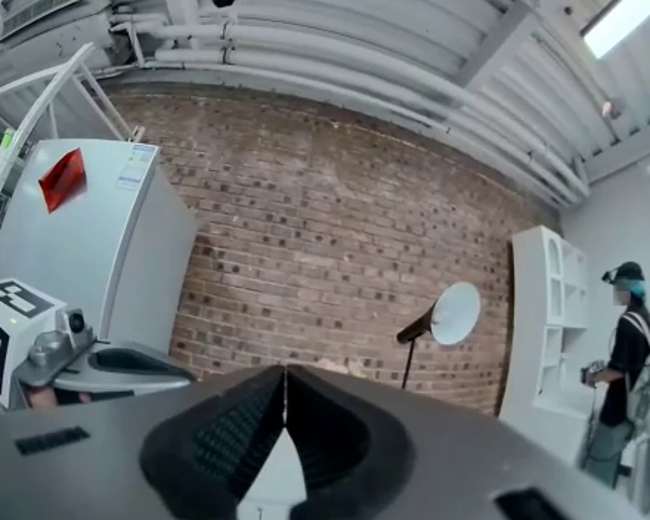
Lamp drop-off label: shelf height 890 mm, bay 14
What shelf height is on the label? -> The label gives a shelf height of 890 mm.
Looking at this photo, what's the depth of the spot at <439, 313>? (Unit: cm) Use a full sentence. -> The distance from the camera to the spot at <439, 313> comes out to 53.1 cm.
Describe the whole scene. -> A wide-angle view shows a room with a brick wall and white pipes running along the ceiling. A large pale cabinet-like box with something red on it is on the left, and a lamp stands in front of the wall. On the right, a person wearing a dark cap stands near a white shelf unit.
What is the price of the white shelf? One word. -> Unknown
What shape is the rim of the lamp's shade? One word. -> Round
